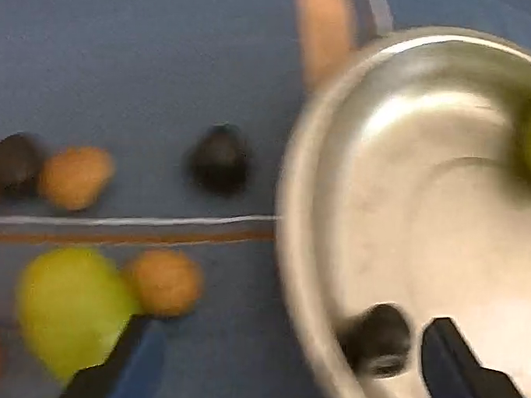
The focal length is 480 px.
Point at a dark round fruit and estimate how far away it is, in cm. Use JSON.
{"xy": [220, 158], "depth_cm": 18.7}
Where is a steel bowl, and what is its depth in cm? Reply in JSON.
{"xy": [410, 204], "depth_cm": 22.2}
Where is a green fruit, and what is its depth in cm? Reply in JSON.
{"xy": [73, 302], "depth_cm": 13.8}
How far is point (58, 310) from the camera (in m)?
0.136
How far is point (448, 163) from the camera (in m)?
0.237
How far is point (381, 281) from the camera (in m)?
0.202
